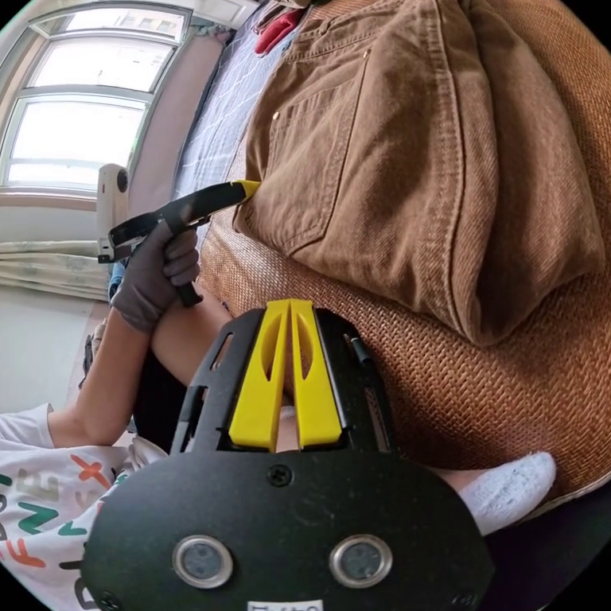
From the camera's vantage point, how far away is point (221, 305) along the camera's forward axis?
0.437 meters

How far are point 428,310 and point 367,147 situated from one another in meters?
0.108

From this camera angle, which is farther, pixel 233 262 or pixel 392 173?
pixel 233 262

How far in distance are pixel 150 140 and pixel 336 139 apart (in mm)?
2399

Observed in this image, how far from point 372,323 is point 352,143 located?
140 mm

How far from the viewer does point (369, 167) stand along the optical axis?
0.122m

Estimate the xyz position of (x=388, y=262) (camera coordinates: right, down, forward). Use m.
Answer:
(0.049, -0.025, 0.124)

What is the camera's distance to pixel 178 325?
332 mm

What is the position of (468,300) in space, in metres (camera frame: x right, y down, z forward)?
(0.070, -0.002, 0.081)

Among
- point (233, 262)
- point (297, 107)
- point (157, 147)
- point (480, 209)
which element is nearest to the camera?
point (480, 209)

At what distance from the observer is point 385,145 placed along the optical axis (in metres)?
0.113

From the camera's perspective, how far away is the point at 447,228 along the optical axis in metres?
0.089

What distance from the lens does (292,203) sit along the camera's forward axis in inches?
8.41

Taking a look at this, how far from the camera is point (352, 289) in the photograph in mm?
200

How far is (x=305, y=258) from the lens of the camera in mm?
195

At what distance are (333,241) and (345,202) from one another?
1.15 inches

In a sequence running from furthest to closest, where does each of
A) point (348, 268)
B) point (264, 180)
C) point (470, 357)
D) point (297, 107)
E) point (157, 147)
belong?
point (157, 147)
point (264, 180)
point (297, 107)
point (348, 268)
point (470, 357)

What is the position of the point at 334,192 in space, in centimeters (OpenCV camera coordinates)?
(2.3, -8.8, 16.2)

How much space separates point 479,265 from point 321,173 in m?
0.150

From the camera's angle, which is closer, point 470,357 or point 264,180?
point 470,357

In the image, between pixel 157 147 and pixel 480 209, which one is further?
pixel 157 147

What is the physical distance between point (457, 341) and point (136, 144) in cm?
257.9

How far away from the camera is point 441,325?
133 millimetres
